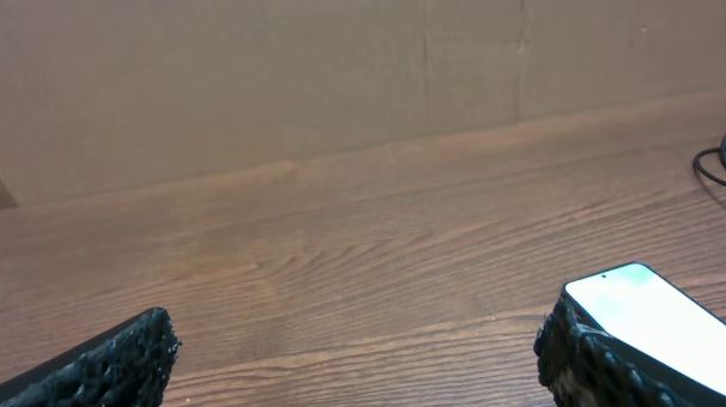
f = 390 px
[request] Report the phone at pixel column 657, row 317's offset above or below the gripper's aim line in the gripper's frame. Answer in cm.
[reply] 12.6 down
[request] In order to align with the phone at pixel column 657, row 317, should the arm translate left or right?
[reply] right
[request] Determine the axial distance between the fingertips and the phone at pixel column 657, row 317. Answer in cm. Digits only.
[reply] 13.4
